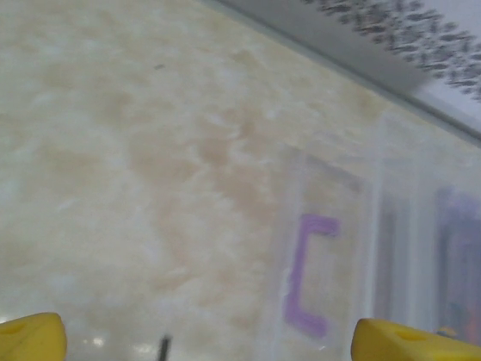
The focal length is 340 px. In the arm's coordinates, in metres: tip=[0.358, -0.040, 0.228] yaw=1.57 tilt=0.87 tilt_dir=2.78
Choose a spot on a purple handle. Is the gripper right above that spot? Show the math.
Purple handle: pixel (311, 323)
Where the gripper would land: (108, 331)
Error right in the picture ≈ 0.203 m
Error up in the picture ≈ 0.010 m
Picture right, in the arm's axes = (cos(yaw), sin(yaw)) = (cos(1.57), sin(1.57)) = (0.001, 1.000)
Picture up, in the arm's axes = (-sin(yaw), cos(yaw)) = (-1.000, 0.001)
Move = error right * picture right + error up * picture up = 0.203 * (0.001, 1.000) + 0.010 * (-1.000, 0.001) = (-0.010, 0.203) m
Goal = tip + move = (0.358, -0.040) + (-0.010, 0.203) = (0.348, 0.163) m
Length of the move = sqrt((-0.010)^2 + 0.203^2) = 0.203 m
Lined up (within 0.02 m)? 0.203 >= 0.02, so no
